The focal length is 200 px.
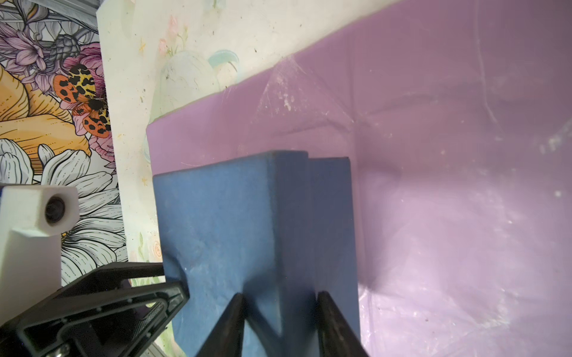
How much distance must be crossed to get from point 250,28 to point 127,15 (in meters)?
0.311

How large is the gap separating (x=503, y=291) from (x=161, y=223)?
0.232 m

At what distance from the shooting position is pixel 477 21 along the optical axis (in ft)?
0.373

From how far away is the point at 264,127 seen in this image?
0.689 feet

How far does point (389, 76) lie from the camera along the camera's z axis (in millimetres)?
141

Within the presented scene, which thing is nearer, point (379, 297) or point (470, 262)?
point (470, 262)

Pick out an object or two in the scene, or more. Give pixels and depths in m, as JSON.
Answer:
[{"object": "box", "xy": [216, 216], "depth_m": 0.099}]

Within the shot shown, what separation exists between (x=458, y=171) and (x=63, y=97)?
27.71 inches

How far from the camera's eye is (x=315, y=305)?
85 millimetres

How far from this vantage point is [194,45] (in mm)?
258

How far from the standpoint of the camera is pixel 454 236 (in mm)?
131

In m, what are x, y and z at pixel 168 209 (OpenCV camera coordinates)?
(-0.080, 0.013, 0.143)

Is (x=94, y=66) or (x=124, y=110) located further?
(x=94, y=66)

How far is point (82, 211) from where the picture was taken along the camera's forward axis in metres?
0.482

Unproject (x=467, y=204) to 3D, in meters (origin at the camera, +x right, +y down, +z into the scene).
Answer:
(0.117, 0.009, 0.125)

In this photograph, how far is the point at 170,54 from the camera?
0.292 metres

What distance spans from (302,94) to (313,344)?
0.171 m
